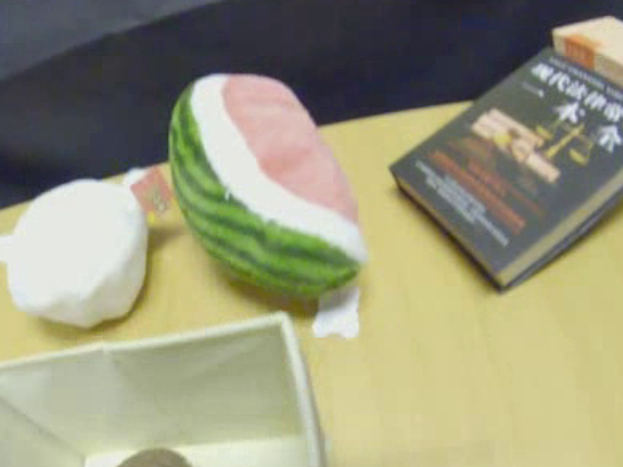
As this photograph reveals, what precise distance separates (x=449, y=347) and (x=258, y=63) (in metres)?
0.482

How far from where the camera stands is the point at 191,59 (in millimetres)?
649

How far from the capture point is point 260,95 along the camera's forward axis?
1.582ft

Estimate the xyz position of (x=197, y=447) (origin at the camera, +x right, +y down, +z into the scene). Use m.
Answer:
(-0.074, 0.178, 0.341)

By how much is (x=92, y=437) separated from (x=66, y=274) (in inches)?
6.41

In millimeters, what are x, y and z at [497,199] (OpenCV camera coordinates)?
(175, -40, 449)

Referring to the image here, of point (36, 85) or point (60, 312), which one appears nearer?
point (60, 312)

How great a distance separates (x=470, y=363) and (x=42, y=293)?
365 millimetres

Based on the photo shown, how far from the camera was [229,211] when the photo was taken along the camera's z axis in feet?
1.305

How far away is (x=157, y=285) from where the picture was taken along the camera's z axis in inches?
20.01

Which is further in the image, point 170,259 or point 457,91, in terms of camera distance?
point 457,91

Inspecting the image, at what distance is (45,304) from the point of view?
0.397 m

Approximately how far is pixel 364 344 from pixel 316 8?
0.491 meters

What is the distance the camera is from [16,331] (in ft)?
1.570

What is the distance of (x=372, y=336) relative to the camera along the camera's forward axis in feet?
1.397

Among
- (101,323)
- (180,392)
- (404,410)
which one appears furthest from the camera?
(101,323)

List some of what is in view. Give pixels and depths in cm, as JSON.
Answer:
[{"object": "box", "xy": [15, 429], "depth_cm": 25.8}, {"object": "round wooden table", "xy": [494, 429], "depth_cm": 34.1}, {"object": "toy watermelon", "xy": [265, 187], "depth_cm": 39.5}]

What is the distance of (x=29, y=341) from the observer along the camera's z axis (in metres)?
0.464
